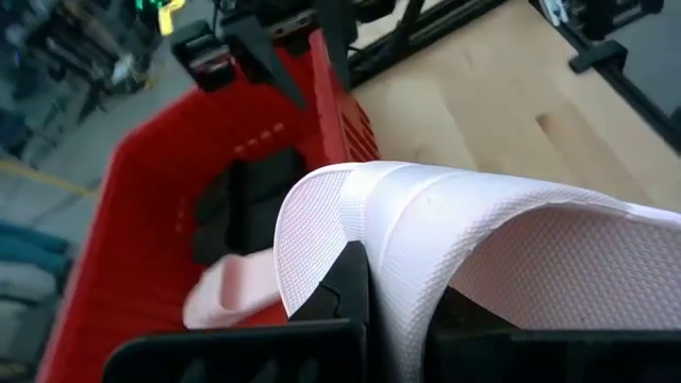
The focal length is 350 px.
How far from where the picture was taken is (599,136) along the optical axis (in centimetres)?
41.2

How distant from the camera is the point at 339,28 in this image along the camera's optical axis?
0.857 ft

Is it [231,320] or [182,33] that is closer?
[182,33]

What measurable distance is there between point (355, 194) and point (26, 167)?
5.76 meters

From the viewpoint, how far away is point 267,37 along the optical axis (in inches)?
10.27

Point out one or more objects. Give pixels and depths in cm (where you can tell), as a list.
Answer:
- bin (139, 169): 62.3 cm
- textured pink slide (480, 255)

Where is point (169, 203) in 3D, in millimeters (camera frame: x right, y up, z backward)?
(-332, -17, -658)

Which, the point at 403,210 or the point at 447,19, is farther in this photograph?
the point at 447,19

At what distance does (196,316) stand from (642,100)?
681 mm

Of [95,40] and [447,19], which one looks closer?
[447,19]

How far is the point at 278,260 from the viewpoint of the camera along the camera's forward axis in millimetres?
163

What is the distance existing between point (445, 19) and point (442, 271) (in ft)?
2.15

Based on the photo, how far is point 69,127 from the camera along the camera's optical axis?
13.644 feet

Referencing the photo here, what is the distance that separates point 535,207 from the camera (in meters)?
0.08

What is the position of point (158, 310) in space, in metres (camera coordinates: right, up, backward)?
(-0.298, -0.186, -0.551)

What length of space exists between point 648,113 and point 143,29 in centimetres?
479.2

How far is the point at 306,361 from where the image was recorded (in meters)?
0.04

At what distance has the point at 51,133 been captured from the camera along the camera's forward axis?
4.39 m
